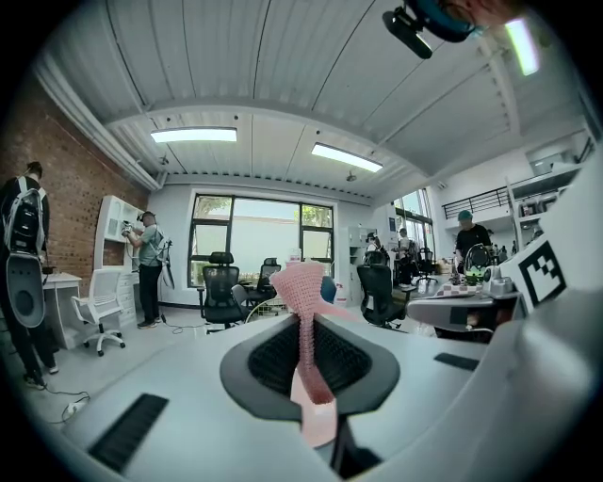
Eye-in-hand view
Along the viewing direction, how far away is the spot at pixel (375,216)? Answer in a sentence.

The estimated depth of the spot at pixel (375,216) from the camera is 3.85 m.

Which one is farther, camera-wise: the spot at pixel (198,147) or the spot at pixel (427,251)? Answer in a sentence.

Between the spot at pixel (198,147) and the spot at pixel (427,251), the more distant from the lens is the spot at pixel (427,251).

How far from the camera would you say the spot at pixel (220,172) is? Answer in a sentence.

The camera is separated from the spot at pixel (220,172) by 2.67 m.

